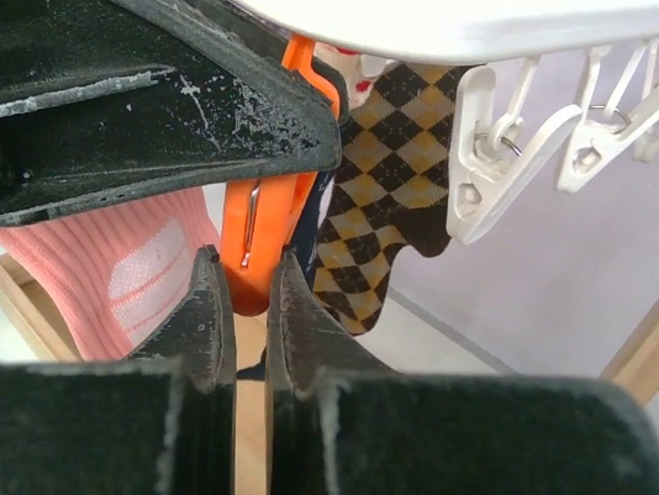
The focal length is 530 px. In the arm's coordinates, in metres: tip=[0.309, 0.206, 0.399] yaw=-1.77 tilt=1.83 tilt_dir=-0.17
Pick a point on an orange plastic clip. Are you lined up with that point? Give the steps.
Orange plastic clip: pixel (267, 211)
Going straight down, the gripper lands at: (254, 259)
Gap right in the picture ≈ 0.000 m
Gap up in the picture ≈ -0.018 m, ignoring height (the point only appears above the landing spot because of the viewpoint)
Picture right, in the arm's axes = (cos(yaw), sin(yaw)) = (cos(-1.77), sin(-1.77)) = (-0.198, -0.980)
Picture up, in the arm's axes = (-sin(yaw), cos(yaw)) = (0.980, -0.198)
Move = gap right × picture right + gap up × picture up = 0.000 × (-0.198, -0.980) + (-0.018) × (0.980, -0.198) = (-0.018, 0.004) m
New position = tip + move = (0.309, 0.206) + (-0.018, 0.004) = (0.291, 0.210) m
Length of the move = √((-0.018)² + 0.004²) = 0.018 m
Lined up (within 0.02 m)? 0.018 < 0.02, so yes
